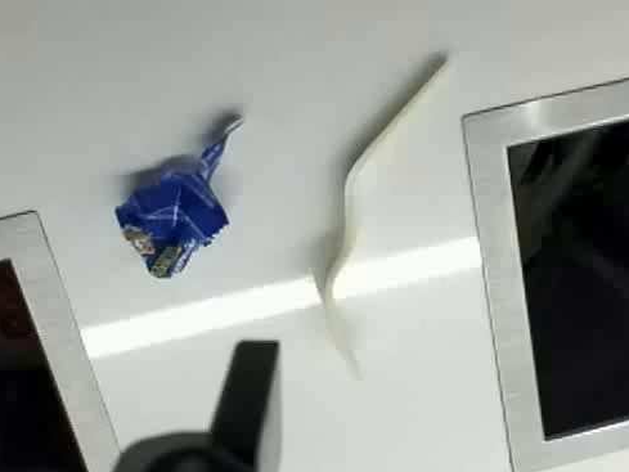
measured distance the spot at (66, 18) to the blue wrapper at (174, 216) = 88 mm.
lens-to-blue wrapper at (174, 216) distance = 396 mm.
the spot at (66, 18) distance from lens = 376 mm.
